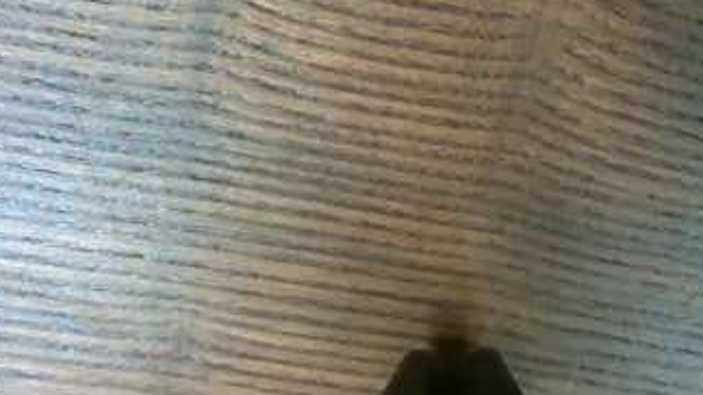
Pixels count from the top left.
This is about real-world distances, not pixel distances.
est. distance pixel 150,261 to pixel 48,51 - 30 mm.
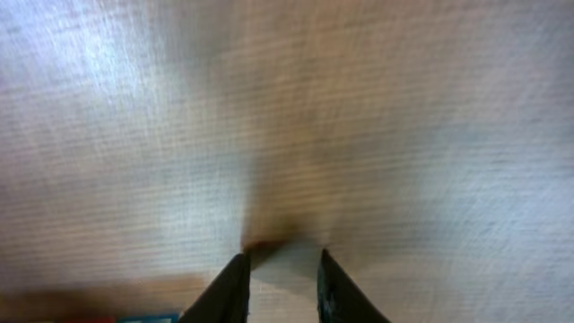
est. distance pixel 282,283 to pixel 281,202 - 34 mm.
